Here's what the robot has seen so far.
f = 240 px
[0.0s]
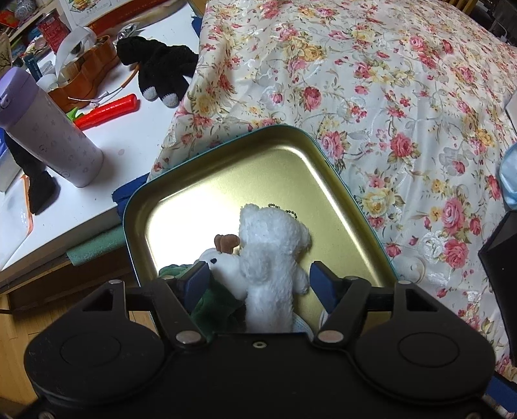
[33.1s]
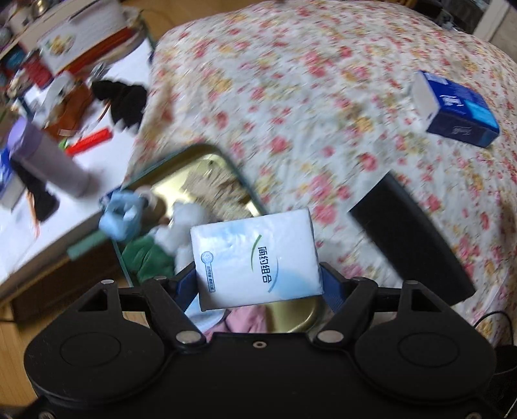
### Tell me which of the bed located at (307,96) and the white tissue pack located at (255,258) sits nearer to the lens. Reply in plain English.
The white tissue pack is closer to the camera.

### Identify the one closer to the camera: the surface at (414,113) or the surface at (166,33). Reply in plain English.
The surface at (414,113) is nearer.

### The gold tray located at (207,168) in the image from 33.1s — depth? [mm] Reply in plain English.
Estimated at 326 millimeters.

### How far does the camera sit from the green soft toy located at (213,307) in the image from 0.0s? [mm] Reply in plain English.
Looks like 155 millimeters.

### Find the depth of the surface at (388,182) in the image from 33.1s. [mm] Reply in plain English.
I'd say 198 millimeters.

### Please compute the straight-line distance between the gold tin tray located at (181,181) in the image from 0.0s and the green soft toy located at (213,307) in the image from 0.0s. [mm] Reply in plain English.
Roughly 132 millimeters.

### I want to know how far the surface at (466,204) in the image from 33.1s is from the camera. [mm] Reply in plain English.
The depth is 242 millimeters.

